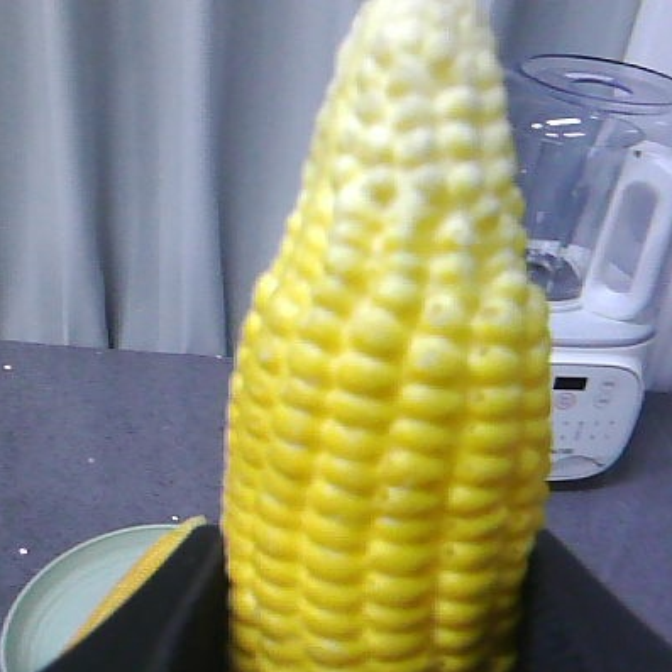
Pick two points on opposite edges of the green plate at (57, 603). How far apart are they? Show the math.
Real size ≈ 13.9 cm
Endpoints: (0, 667), (124, 529)
Size in the image = √((124 - 0)² + (667 - 529)²) = 186 px
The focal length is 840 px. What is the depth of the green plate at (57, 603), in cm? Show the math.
Distance = focal length × real size / size in the image = 840 × 13.9 / 186 = 62.8 cm
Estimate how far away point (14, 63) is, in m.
0.797
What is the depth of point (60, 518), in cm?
71.1
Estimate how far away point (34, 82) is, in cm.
80.5
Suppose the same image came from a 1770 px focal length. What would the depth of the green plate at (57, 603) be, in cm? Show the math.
Distance = focal length × real size / size in the image = 1770 × 13.9 / 186 = 132.3 cm
